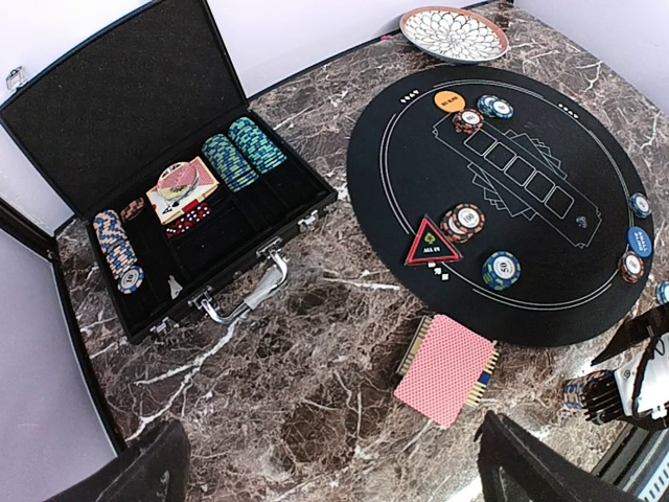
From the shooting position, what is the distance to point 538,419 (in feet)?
1.015

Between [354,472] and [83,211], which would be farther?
[83,211]

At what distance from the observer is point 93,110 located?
1.181 ft

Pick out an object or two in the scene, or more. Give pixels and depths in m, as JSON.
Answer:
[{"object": "orange button", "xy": [450, 101], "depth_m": 0.503}, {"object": "red triangle marker", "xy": [432, 244], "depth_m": 0.401}]

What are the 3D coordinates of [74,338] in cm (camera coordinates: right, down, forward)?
(-37.7, 12.9, 43.8)

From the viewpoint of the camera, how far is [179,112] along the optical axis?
17.19 inches

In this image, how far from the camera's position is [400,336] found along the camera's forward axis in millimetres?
367

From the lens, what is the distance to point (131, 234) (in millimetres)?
421

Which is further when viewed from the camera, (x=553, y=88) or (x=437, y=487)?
(x=553, y=88)

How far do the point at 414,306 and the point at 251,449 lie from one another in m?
0.231

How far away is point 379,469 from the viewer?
12.20 inches

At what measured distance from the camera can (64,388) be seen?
0.359m

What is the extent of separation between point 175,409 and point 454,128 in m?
0.521

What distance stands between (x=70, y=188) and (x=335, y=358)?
40.4 centimetres

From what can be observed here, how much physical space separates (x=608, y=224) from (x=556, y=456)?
1.599 ft

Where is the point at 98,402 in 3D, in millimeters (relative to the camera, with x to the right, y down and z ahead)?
(-309, 204, 392)

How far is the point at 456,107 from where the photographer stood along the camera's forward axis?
49.7 cm

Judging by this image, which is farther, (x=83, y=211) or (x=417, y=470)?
(x=83, y=211)
